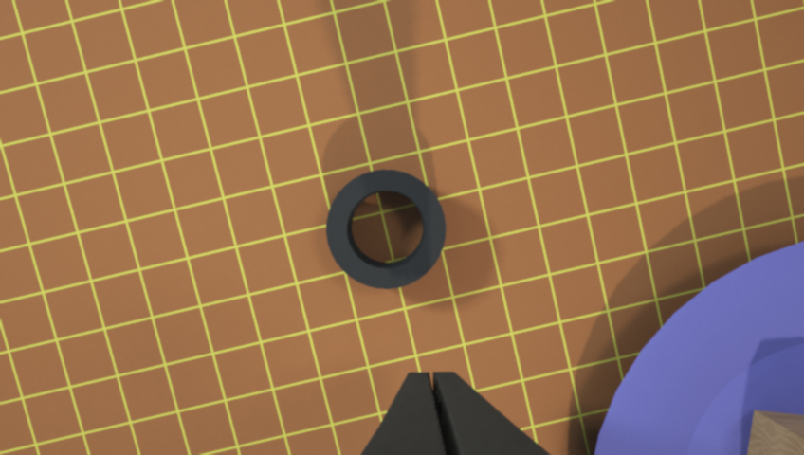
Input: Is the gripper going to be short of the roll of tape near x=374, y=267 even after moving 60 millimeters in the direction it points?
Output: No
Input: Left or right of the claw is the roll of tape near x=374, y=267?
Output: Left
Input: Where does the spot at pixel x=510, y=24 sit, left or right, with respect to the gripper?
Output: Right
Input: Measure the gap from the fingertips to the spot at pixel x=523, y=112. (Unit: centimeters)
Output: About 12.6 centimeters
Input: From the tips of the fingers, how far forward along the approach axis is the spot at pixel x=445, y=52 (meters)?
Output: About 0.051 meters
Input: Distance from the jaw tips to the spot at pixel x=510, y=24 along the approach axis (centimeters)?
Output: About 5.1 centimeters
